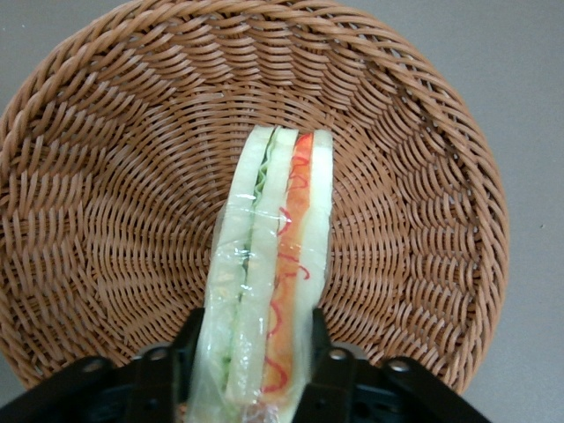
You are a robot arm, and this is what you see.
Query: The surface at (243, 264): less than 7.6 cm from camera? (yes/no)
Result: No
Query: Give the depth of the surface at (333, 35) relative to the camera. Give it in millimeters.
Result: About 165 mm
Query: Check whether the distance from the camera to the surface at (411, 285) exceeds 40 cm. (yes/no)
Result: No
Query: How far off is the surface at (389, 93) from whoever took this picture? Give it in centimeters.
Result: About 18.1 cm
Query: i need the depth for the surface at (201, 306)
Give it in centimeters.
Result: About 23.5 cm
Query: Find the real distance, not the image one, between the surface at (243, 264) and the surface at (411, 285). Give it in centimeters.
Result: About 13.6 cm
